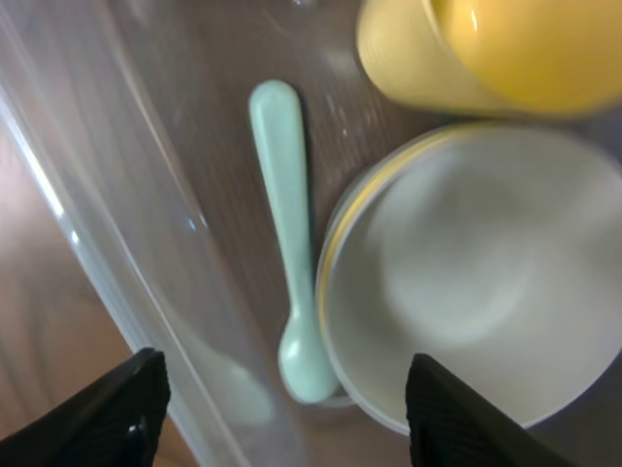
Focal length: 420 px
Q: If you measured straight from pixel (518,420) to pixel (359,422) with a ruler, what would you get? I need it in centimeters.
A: 9.6 cm
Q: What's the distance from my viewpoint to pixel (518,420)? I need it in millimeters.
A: 168 mm
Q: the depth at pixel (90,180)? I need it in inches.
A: 7.1 in
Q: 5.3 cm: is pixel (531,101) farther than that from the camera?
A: yes
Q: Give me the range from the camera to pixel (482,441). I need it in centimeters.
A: 6.2 cm
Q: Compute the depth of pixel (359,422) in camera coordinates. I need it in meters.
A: 0.240 m
